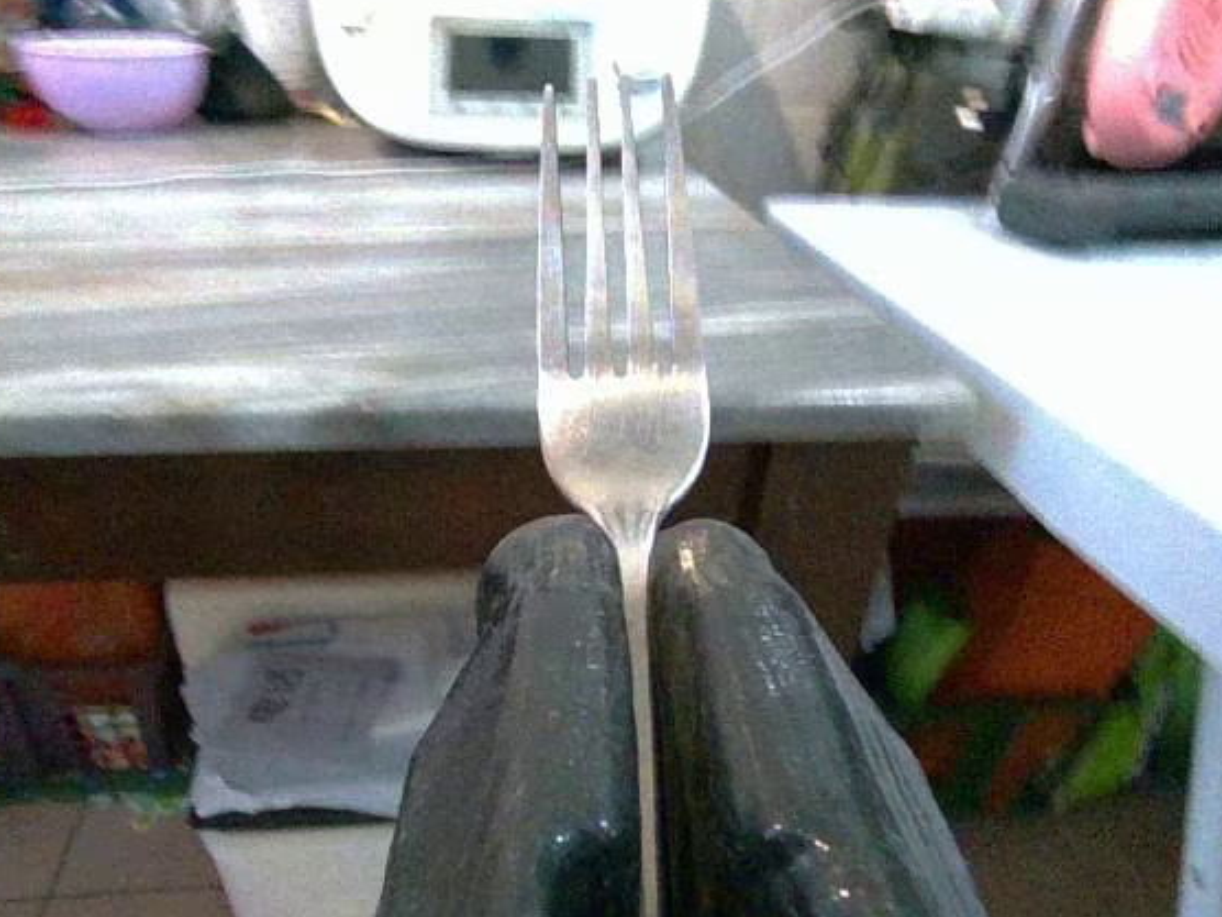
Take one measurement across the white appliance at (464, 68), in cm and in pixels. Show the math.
Physical size ≈ 26.3 cm
Endpoints: (326, 68), (693, 68)
Size in the image = 693 - 326 = 367 px
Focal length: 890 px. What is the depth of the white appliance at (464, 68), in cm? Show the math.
Depth = focal length × physical size / size in the image = 890 × 26.3 / 367 = 63.8 cm
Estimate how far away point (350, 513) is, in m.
0.345
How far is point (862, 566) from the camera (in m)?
0.385
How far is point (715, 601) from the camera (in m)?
0.076
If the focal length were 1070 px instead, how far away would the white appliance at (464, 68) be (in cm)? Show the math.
Depth = focal length × physical size / size in the image = 1070 × 26.3 / 367 = 76.7 cm
